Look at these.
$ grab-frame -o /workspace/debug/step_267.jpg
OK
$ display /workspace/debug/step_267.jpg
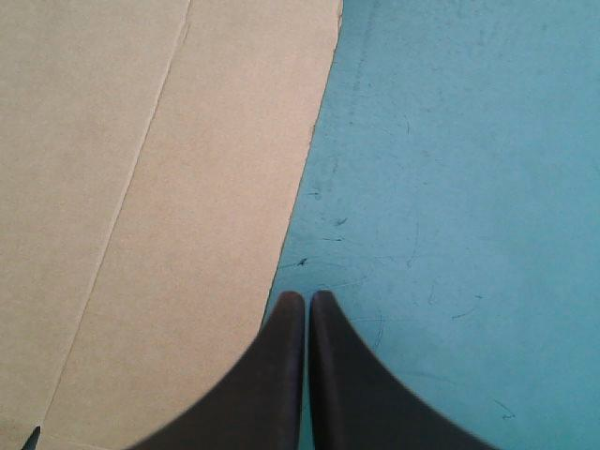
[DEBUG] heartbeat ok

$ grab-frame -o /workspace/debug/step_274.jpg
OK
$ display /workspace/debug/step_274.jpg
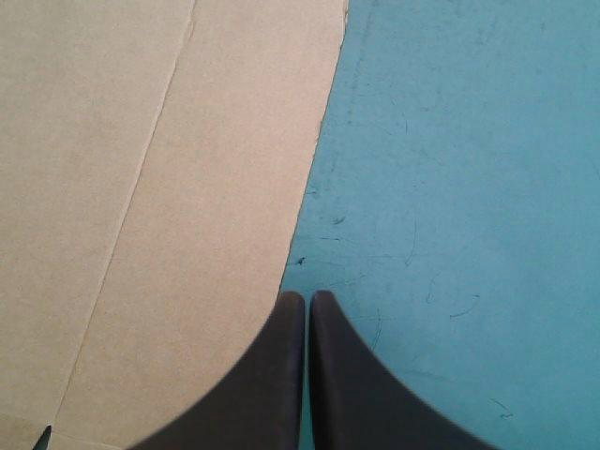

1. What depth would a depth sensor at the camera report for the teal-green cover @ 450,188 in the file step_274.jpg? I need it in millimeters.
281
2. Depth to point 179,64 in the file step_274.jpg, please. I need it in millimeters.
291
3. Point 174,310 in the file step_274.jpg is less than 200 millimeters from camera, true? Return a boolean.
false
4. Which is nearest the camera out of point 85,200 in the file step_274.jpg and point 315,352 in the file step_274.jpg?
point 315,352 in the file step_274.jpg
